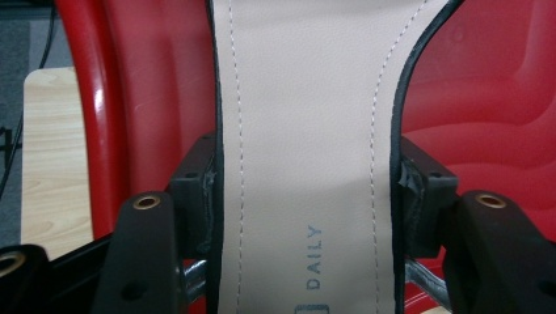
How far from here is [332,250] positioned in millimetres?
80

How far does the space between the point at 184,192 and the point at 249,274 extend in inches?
1.16

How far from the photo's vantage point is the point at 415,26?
0.258 ft

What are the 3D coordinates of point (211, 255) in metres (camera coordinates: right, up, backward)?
(-0.018, -0.028, -0.080)

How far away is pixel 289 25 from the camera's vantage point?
0.079 meters

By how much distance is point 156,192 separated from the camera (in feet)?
0.245

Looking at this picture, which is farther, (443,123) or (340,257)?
(443,123)

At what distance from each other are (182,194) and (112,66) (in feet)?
0.175

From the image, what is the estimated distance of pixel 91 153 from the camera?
0.095 metres

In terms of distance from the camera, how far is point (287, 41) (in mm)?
80

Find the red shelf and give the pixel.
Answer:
(485, 98)

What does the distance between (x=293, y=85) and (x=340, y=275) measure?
0.056 m

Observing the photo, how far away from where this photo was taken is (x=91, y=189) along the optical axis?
9.8 centimetres

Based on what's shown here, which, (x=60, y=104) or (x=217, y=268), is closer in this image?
(x=217, y=268)

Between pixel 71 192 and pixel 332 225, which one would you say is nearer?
pixel 332 225

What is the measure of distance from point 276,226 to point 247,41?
0.053 metres

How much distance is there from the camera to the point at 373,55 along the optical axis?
0.263 feet

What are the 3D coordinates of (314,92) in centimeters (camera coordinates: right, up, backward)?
(1.1, 1.8, -8.1)
